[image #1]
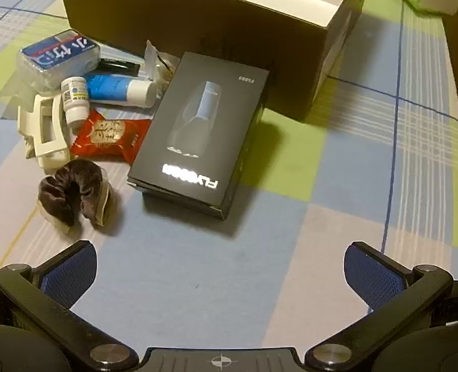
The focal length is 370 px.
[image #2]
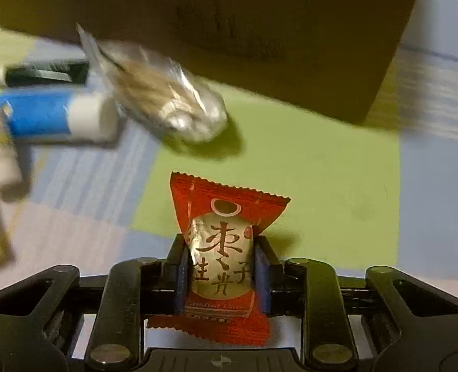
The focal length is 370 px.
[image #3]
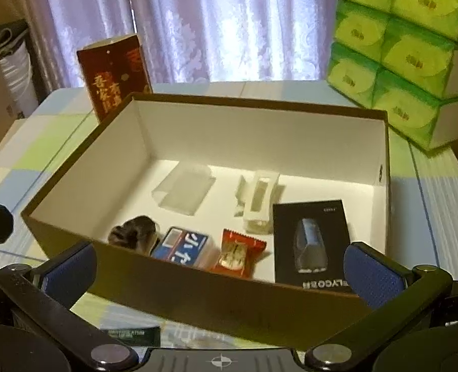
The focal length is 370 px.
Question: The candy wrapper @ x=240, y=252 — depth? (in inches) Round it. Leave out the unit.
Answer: 16

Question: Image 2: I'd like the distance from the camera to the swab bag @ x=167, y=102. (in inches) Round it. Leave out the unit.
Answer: 8

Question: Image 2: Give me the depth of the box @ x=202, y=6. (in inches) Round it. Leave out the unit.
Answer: 7

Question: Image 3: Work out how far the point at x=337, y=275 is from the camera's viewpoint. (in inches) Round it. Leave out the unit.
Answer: 13

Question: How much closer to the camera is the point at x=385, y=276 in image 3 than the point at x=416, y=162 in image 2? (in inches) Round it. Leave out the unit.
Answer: 4

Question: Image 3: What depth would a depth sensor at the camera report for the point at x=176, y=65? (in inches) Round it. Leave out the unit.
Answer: 62

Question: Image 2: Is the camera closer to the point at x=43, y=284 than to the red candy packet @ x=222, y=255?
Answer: Yep.

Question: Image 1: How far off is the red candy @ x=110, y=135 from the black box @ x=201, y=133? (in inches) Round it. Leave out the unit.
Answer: 4

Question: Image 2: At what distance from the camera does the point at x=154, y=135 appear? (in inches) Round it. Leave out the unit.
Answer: 9

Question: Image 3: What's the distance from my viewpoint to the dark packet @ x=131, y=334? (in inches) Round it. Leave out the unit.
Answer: 14

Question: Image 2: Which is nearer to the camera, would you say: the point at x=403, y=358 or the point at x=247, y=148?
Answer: point at x=403, y=358

